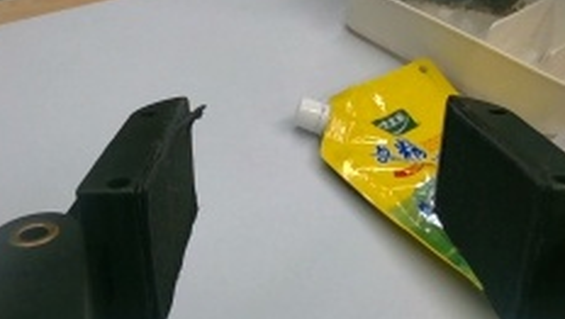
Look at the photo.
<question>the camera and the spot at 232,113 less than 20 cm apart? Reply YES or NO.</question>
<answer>NO</answer>
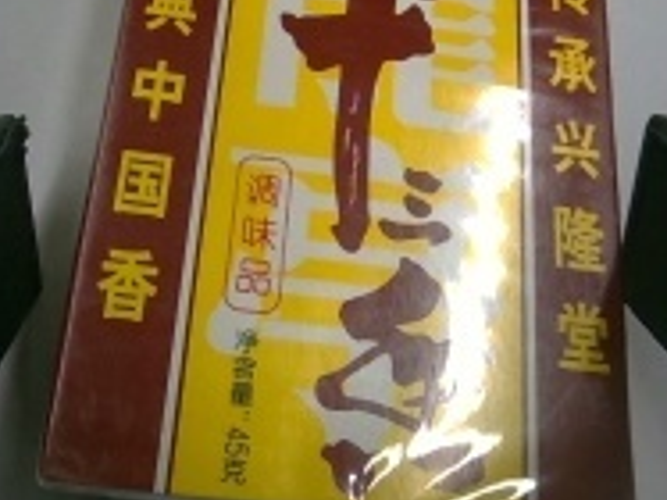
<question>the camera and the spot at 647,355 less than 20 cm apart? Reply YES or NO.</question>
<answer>YES</answer>
